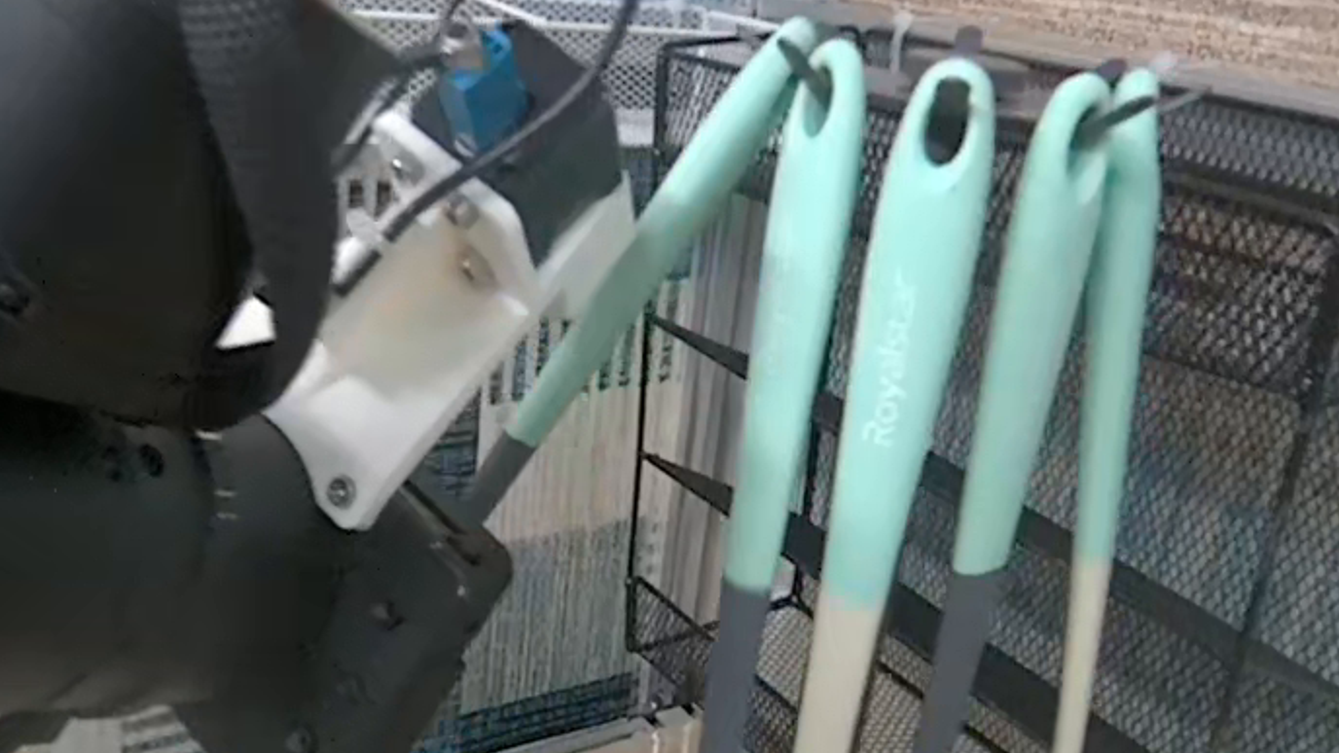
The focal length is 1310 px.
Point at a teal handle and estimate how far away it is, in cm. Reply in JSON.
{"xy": [1048, 236], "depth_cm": 27.2}
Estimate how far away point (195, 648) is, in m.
0.226
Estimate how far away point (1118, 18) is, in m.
0.557
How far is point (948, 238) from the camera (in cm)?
26.3
